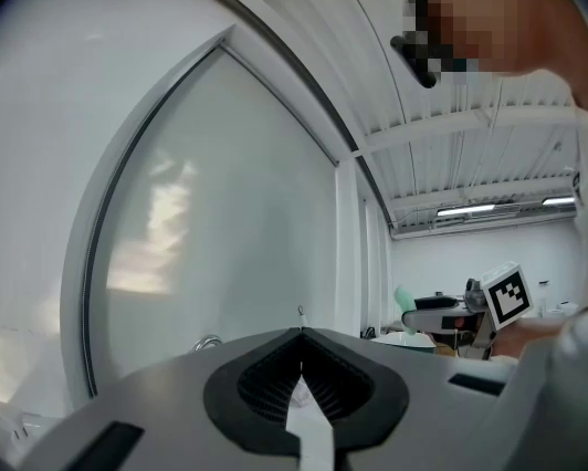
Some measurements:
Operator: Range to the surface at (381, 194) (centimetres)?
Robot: The surface at (381, 194) appears at a camera distance of 255.0 cm.
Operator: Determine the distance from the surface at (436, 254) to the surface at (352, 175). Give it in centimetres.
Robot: The distance separating the surface at (436, 254) and the surface at (352, 175) is roughly 328.0 cm.
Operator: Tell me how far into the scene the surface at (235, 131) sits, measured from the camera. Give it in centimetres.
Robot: The camera sees the surface at (235, 131) at a depth of 78.0 cm.
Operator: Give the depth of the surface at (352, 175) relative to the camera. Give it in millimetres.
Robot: Measured from the camera, the surface at (352, 175) is 1764 mm away.
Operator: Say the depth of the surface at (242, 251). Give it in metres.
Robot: The camera is separated from the surface at (242, 251) by 0.730 m.
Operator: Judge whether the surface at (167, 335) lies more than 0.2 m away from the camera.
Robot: yes
